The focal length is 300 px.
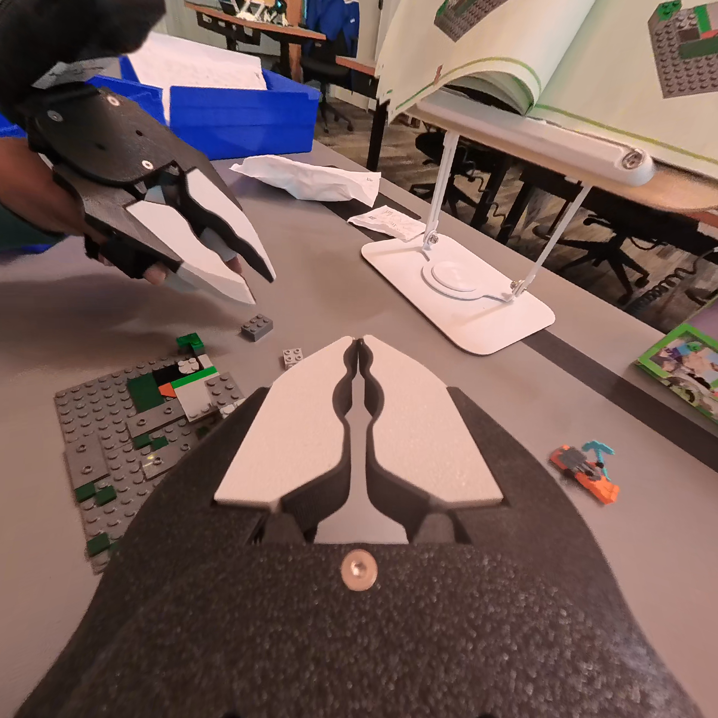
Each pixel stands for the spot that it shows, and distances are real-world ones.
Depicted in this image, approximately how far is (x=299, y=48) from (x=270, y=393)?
15.418 feet

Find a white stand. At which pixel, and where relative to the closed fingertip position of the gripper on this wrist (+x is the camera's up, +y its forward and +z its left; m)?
(458, 287), offset (0.077, 0.218, -0.120)

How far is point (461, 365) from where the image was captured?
29.3 cm

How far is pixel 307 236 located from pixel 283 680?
0.433 metres

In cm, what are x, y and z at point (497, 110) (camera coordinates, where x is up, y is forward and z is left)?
(20.7, 25.0, -11.5)

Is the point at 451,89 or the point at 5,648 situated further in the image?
the point at 451,89

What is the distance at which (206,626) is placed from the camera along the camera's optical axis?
0.043m

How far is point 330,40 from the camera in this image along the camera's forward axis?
10.683ft

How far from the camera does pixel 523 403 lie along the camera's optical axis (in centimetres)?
27.3

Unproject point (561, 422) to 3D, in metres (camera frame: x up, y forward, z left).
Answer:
(-0.056, 0.264, -0.178)

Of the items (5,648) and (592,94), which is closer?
(5,648)

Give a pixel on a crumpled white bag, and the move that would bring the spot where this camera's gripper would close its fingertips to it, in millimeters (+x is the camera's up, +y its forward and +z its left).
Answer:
(307, 180), offset (259, 308, 78)

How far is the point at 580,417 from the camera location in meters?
0.272

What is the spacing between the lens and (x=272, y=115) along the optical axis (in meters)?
0.553

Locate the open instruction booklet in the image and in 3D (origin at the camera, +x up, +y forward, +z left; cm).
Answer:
[582,58], at (22.0, 22.1, -16.4)

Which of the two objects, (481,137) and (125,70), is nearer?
(481,137)

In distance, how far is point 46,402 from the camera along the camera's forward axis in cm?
20.6

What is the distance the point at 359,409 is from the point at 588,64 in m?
0.305

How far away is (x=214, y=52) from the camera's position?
1.977 feet

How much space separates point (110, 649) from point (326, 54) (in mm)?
4678
